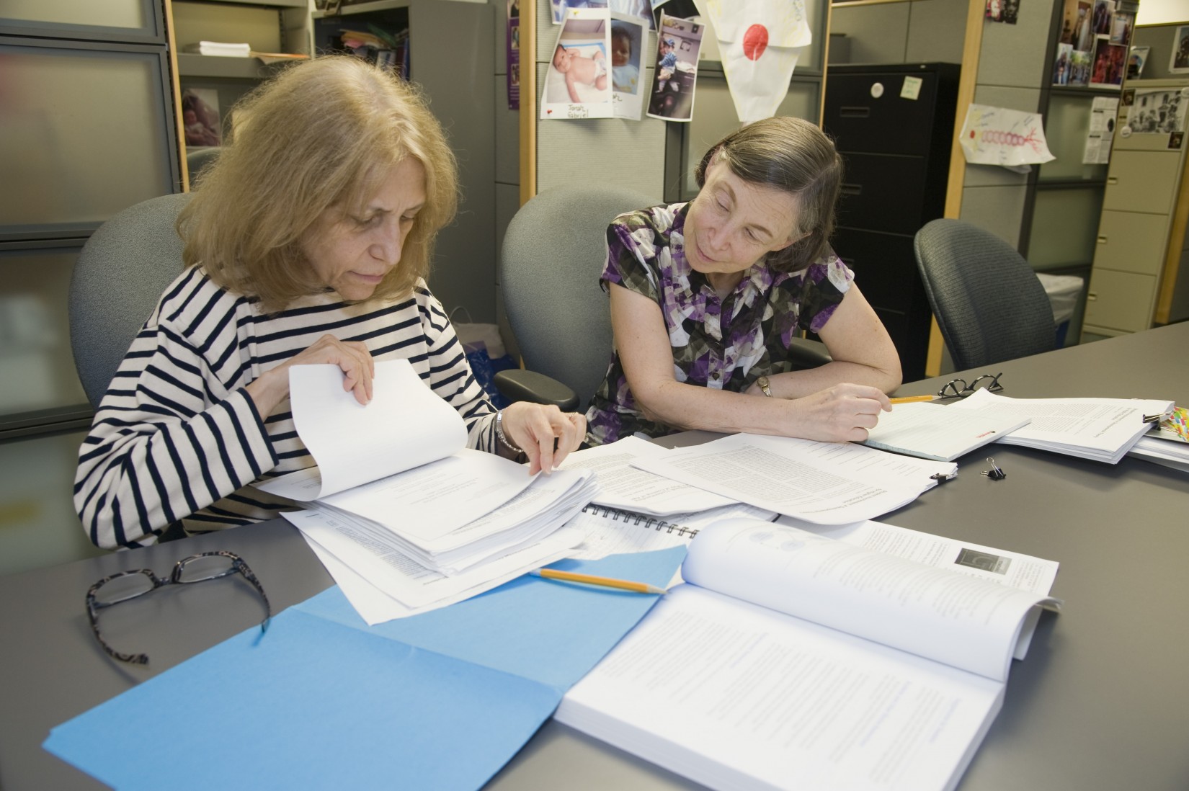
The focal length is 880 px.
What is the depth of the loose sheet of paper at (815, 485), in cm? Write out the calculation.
Edges: (632, 461), (928, 490)
True size across the line of sight ≈ 35.8 cm
Size in the image = √((928 − 632)² + (490 − 461)²) = 297 px
Depth = focal length × true size / size in the image = 880 × 35.8 / 297 = 106.1 cm
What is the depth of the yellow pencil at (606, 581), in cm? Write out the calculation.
Edges: (533, 572), (666, 592)
True size across the line of sight ≈ 11.9 cm
Size in the image = √((666 − 533)² + (592 − 572)²) = 134 px
Depth = focal length × true size / size in the image = 880 × 11.9 / 134 = 78.1 cm
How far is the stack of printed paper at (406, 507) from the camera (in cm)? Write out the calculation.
Edges: (258, 486), (596, 486)
True size across the line of sight ≈ 34.9 cm
Size in the image = 596 − 258 = 338 px
Depth = focal length × true size / size in the image = 880 × 34.9 / 338 = 90.9 cm
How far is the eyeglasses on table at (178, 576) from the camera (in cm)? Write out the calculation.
Edges: (90, 629), (260, 582)
True size across the line of sight ≈ 15.7 cm
Size in the image = √((260 − 90)² + (629 − 582)²) = 176 px
Depth = focal length × true size / size in the image = 880 × 15.7 / 176 = 78.5 cm
